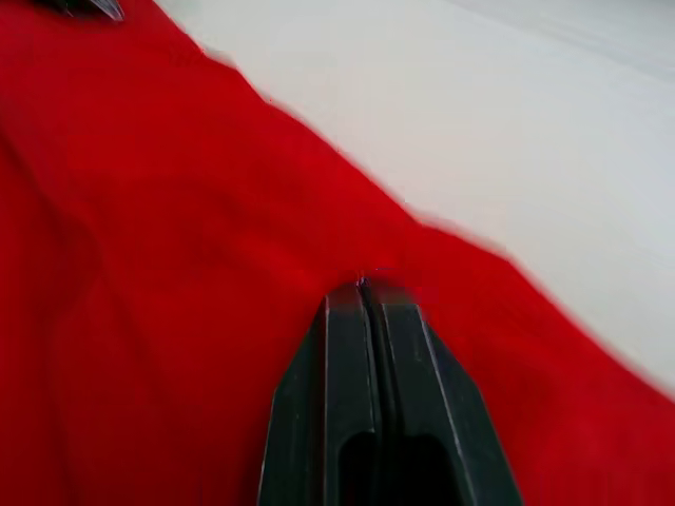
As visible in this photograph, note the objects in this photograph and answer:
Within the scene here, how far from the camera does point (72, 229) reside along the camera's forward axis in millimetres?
107

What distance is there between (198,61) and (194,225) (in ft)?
0.32

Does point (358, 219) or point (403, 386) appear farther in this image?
point (358, 219)

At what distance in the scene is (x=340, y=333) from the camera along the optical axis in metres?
0.07

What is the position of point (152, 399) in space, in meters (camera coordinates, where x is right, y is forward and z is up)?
(-0.035, 0.079, -0.028)

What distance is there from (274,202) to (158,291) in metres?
0.04

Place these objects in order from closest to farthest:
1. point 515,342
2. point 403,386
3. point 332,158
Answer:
point 403,386, point 515,342, point 332,158

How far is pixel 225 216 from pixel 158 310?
2.9cm

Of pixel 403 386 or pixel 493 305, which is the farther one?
pixel 493 305

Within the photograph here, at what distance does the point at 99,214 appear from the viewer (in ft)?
0.36

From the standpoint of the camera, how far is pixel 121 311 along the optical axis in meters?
0.09

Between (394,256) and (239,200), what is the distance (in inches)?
1.73

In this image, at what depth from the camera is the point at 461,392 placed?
0.06 meters

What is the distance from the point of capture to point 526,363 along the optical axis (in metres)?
0.09

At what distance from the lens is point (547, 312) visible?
9.7 centimetres

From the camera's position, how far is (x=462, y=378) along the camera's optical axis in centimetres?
6.3

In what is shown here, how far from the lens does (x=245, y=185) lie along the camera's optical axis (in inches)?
4.53

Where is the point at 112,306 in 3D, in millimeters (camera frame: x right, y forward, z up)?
(-51, 94, -12)

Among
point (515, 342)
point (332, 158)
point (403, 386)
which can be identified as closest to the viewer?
point (403, 386)

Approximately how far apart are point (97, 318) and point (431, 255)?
0.266ft

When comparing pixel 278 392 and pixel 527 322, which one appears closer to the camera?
pixel 278 392

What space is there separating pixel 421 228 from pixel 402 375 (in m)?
0.06

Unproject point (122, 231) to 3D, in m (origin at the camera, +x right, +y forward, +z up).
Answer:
(-0.055, 0.106, 0.005)
